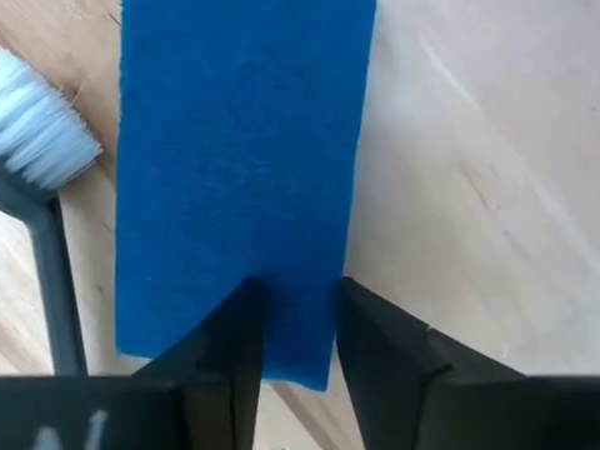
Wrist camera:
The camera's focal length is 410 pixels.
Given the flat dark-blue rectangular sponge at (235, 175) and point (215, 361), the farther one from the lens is the flat dark-blue rectangular sponge at (235, 175).
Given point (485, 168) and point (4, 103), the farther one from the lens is point (485, 168).
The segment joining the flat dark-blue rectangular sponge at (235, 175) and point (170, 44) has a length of 3.6 cm.
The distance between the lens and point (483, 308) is 11.5 cm.
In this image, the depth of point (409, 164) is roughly 11.2 cm.
